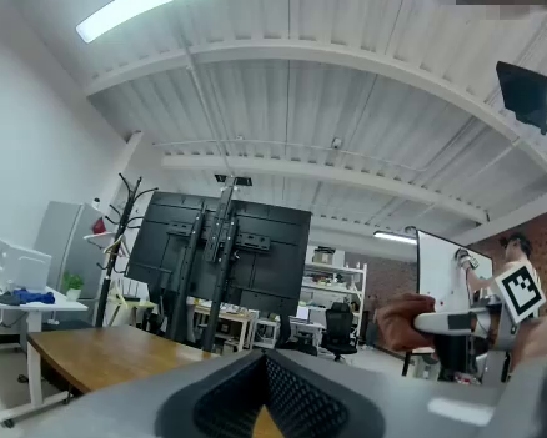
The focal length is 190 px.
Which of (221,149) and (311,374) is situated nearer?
(311,374)

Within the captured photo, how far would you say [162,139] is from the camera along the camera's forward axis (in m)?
2.458

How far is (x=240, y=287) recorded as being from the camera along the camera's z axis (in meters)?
1.024

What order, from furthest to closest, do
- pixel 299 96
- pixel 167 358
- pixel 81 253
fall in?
1. pixel 299 96
2. pixel 81 253
3. pixel 167 358

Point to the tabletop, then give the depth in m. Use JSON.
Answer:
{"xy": [103, 356], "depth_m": 0.399}

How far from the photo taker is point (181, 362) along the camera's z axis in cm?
57.5

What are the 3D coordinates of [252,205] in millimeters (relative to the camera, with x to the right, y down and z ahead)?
(-138, -95, 1281)

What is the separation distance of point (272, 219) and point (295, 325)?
2.219 meters

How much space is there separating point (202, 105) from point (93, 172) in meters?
1.527

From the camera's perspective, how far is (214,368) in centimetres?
6.9

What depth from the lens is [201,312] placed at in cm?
225.3

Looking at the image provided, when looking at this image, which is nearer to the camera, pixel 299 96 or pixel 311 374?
pixel 311 374

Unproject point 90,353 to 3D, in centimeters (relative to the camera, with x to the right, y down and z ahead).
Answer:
(-64.3, 44.6, 37.5)

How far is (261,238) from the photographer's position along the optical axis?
1.072m

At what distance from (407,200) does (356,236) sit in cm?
144.1

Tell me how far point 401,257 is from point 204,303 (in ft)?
13.740

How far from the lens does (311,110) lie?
1.860 meters

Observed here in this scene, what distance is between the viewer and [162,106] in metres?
1.939
